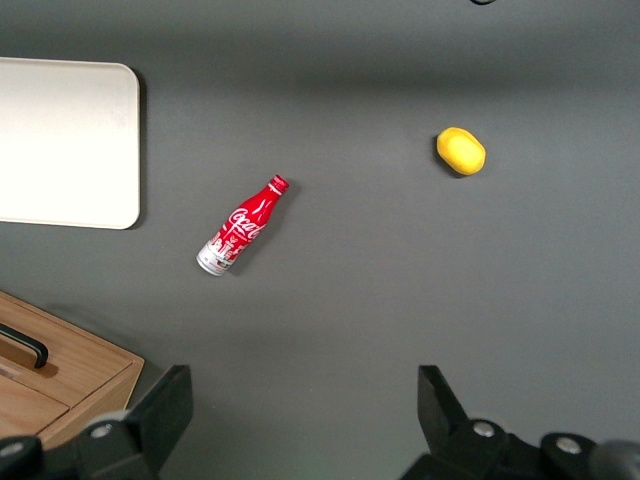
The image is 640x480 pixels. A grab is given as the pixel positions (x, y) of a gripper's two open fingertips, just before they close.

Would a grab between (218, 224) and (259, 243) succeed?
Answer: Yes

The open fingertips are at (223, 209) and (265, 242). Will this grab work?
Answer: Yes

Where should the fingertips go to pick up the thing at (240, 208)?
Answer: [[228, 210], [261, 240]]

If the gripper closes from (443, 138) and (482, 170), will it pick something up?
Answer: No

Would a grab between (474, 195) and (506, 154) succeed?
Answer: No

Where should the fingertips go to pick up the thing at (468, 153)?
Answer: [[444, 170], [474, 132]]

